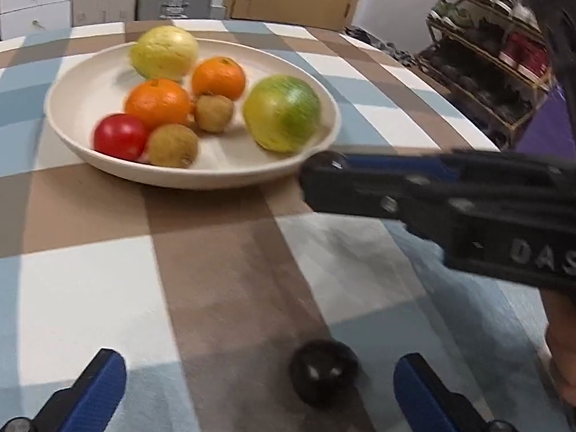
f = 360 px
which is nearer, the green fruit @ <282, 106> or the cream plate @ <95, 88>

The green fruit

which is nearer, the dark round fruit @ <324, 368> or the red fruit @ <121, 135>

The dark round fruit

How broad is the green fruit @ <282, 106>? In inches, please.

2.0 in

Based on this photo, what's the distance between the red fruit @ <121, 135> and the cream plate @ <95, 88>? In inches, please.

4.5 in

